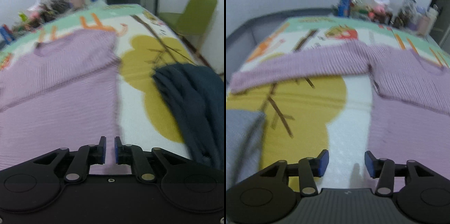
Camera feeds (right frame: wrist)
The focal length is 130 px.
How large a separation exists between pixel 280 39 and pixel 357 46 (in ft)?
1.049

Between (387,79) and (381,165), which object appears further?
(387,79)

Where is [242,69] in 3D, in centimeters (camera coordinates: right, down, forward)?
(-34.3, -15.6, 34.7)

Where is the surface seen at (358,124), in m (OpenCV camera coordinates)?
(0.039, 0.024, 0.242)

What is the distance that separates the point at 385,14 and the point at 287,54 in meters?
0.619

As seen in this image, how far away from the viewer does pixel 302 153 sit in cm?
20.9

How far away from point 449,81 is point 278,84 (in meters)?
0.575

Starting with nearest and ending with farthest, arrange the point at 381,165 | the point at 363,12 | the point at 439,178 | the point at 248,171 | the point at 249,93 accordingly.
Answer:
the point at 439,178 < the point at 381,165 < the point at 248,171 < the point at 249,93 < the point at 363,12

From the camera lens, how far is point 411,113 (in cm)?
25.8

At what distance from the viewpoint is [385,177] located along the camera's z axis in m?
0.067

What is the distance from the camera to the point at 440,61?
456 mm

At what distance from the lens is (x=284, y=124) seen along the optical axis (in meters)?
0.236

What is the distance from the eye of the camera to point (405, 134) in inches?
9.11

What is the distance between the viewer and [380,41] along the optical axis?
0.454 m

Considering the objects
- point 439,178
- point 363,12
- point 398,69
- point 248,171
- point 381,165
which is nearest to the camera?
point 439,178

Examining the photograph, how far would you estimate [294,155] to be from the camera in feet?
0.679

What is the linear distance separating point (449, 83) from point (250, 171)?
62.7 cm

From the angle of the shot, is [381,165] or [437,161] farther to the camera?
[437,161]

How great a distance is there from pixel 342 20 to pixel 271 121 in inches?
23.99

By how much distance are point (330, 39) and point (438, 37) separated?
2.197 m

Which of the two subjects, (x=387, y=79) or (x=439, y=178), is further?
(x=387, y=79)

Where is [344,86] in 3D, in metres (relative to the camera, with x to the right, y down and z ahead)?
(0.014, -0.057, 0.290)

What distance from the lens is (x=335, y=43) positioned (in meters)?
0.391
